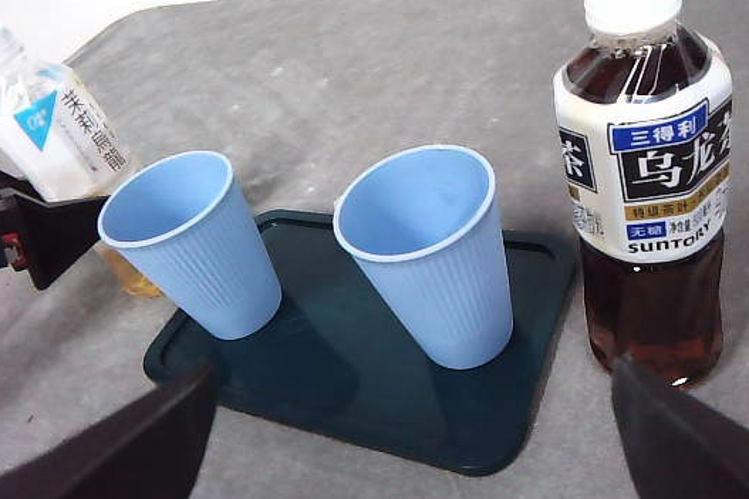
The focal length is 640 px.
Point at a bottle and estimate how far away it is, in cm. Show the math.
Position in the image: (644, 94)
Edges: (564, 165), (728, 165)
Size in the image = 728 - 564 = 164 px
Real size ≈ 5.8 cm
Depth = focal length * real size / size in the image = 640 * 5.8 / 164 = 22.6 cm
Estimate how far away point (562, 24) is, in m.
0.597
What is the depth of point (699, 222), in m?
0.241
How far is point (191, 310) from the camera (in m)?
0.402
